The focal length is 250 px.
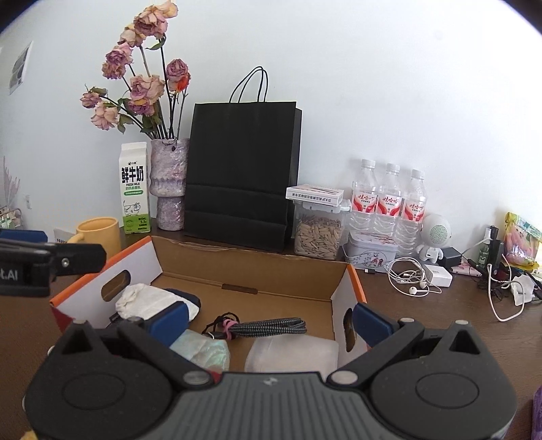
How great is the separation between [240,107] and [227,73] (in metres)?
0.17

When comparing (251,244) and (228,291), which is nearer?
(228,291)

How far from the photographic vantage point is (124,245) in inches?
20.26

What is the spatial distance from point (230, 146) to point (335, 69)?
12.83 inches

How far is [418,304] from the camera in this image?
38.5 centimetres

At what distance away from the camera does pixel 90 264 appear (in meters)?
0.13

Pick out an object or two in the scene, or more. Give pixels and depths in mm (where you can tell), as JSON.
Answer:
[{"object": "pale iridescent pouch", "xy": [203, 352], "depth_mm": 188}, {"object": "translucent white packet", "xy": [292, 355], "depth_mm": 220}, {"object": "coiled braided cable", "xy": [261, 327]}]

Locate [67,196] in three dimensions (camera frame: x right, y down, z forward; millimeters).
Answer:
(-932, -220, 851)

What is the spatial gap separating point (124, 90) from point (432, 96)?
0.93 metres

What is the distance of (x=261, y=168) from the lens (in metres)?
0.51

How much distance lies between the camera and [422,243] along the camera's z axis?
54.9 cm

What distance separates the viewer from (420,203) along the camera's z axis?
1.663 ft

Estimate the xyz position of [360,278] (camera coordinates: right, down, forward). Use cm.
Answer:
(17.3, 6.5, 46.9)

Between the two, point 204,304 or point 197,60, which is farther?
point 197,60

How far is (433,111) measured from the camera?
0.46 meters

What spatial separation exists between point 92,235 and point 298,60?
60.5 centimetres

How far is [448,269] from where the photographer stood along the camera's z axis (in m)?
0.52
